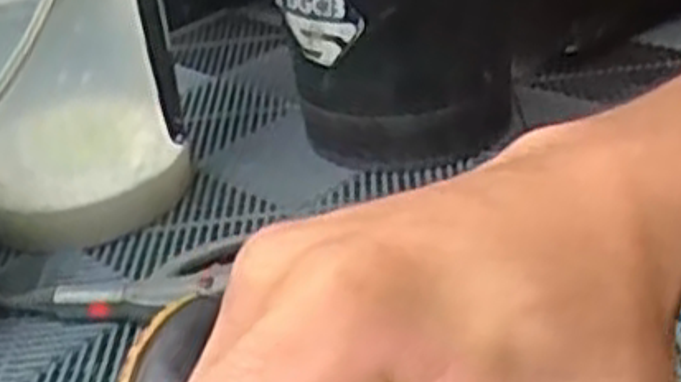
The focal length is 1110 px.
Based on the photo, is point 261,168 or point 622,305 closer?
point 622,305

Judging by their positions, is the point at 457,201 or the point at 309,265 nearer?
the point at 309,265

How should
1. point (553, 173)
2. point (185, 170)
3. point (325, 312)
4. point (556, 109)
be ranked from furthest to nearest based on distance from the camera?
1. point (556, 109)
2. point (185, 170)
3. point (553, 173)
4. point (325, 312)

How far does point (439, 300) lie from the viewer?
196 millimetres

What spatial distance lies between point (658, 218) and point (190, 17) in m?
1.535

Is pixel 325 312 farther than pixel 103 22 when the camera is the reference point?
No

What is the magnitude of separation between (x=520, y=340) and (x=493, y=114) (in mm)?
1055

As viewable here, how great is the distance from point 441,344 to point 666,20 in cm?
136.0

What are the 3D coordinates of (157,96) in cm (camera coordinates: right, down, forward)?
(-19.7, -10.2, 118.9)

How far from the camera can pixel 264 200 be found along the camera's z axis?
4.130 feet

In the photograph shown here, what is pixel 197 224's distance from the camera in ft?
4.006

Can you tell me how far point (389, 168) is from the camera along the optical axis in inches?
50.26

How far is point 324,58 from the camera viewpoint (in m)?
1.195

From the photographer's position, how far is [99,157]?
1155 millimetres

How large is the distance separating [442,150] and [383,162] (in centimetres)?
6.9

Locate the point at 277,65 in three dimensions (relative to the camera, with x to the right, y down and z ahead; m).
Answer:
(-0.085, -0.171, 1.493)

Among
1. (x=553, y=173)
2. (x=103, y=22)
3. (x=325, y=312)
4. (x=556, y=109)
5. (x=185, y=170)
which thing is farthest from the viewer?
(x=556, y=109)

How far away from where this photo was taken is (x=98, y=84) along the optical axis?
112.6 cm

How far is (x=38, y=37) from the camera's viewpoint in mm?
1064

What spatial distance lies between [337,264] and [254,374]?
0.025m

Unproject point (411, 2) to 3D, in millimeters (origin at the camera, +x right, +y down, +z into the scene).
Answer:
(78, -206, 1200)

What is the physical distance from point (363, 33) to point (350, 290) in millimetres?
978

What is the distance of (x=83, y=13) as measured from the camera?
1096 millimetres
